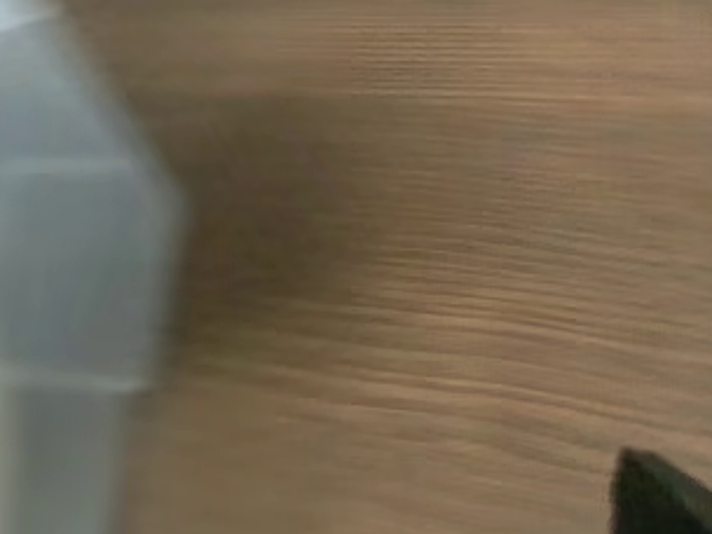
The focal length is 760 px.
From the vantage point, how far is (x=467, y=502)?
21.0 centimetres

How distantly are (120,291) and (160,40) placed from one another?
0.320ft

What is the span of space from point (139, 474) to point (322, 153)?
11.5 centimetres

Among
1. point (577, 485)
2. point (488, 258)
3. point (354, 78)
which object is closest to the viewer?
point (577, 485)

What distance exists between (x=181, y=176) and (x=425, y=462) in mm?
121

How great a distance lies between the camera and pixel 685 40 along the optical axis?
9.27 inches

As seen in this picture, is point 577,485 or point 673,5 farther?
point 673,5

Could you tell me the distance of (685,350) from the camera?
0.694ft

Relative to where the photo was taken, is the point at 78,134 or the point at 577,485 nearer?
the point at 577,485

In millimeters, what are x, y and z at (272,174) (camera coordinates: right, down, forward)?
(-28, -30, 247)

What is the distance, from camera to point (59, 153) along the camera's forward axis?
0.26 meters

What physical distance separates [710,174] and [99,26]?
21.6 cm

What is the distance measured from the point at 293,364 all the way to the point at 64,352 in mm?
75

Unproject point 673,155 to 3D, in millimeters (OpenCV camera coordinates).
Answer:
(90, -32, 226)

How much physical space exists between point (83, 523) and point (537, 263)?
15.3 cm

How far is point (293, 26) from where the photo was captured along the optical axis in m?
0.26

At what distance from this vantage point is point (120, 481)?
227 mm

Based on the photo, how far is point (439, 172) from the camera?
0.24 meters

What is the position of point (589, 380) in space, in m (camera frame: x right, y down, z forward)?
(0.061, 0.030, 0.213)

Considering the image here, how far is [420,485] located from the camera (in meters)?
0.21

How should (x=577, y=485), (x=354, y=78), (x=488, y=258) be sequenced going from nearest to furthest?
(x=577, y=485) → (x=488, y=258) → (x=354, y=78)

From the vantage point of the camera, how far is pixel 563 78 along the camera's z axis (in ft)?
0.78

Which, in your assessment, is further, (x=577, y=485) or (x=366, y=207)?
(x=366, y=207)
